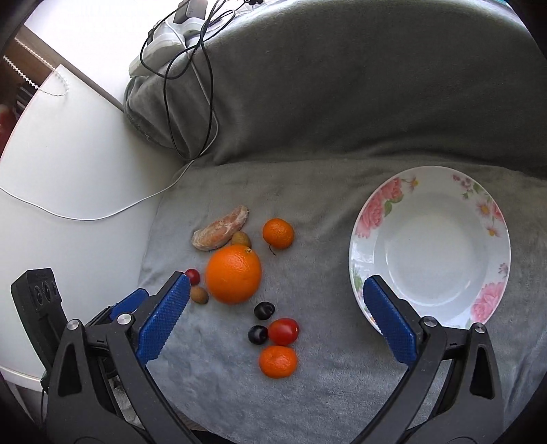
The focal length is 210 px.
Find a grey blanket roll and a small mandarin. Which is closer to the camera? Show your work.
Grey blanket roll: at (359, 85), depth ≈ 17.5 cm
Small mandarin: at (278, 233), depth ≈ 23.0 cm
Compare the depths: 17.5 < 23.0
Answer: grey blanket roll
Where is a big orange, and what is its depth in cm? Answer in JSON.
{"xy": [233, 275], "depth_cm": 21.2}
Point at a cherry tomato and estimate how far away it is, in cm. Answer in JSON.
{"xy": [194, 276], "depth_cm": 28.6}
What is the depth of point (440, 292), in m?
0.15
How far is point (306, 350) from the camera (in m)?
0.19
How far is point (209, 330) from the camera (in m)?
0.25
